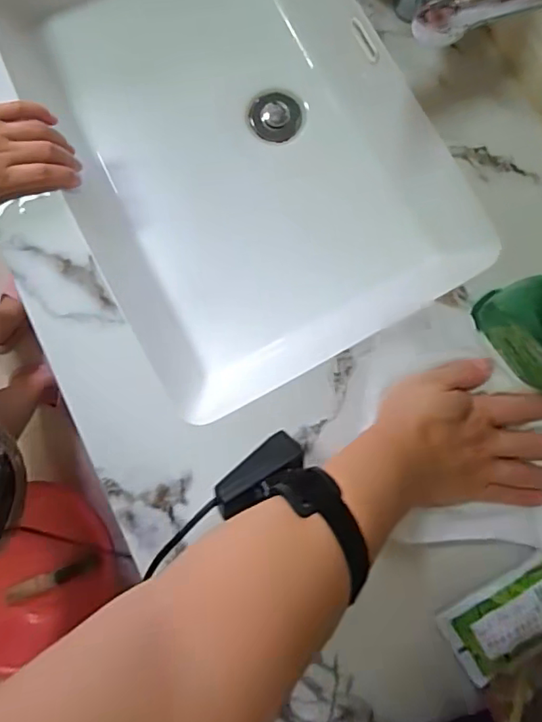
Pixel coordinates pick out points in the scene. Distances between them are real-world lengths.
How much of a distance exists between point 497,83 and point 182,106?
0.349 meters

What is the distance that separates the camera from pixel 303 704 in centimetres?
48.3

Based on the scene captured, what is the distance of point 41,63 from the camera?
19.56 inches

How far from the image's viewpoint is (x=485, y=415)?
0.435 meters

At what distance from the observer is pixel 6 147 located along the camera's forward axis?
39.7 cm

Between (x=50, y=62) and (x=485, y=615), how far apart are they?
2.195 ft

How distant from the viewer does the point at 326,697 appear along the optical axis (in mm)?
482

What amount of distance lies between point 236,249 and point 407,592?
13.78 inches

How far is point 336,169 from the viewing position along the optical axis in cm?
53.2

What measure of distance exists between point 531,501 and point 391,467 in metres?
0.138

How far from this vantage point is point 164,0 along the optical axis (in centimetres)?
50.0

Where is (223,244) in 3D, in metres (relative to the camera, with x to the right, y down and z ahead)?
(-0.057, -0.143, 0.569)

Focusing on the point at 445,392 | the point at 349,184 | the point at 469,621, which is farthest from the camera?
the point at 349,184

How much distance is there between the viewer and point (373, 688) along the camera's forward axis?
486 mm

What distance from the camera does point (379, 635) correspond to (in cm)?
48.3

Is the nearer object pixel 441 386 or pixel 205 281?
pixel 441 386

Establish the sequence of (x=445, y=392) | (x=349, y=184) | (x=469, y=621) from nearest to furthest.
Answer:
(x=445, y=392)
(x=469, y=621)
(x=349, y=184)

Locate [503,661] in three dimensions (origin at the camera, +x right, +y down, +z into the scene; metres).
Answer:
(0.176, 0.210, 0.479)

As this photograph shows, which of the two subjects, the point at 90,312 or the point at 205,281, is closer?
the point at 90,312

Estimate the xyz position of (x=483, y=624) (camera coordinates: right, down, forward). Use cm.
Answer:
(16.1, 18.3, 47.0)

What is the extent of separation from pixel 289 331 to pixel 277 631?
298mm

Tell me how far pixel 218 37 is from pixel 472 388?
0.467m
